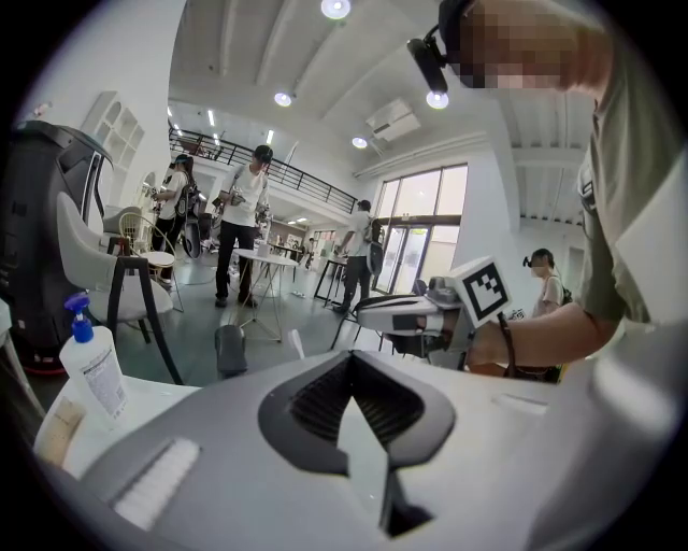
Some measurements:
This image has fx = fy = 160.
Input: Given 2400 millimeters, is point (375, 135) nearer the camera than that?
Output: No.
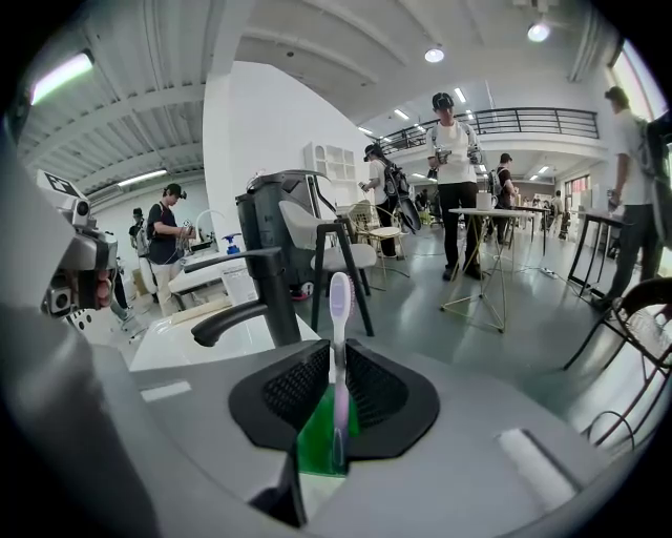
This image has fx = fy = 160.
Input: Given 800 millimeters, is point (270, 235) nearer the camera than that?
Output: No.
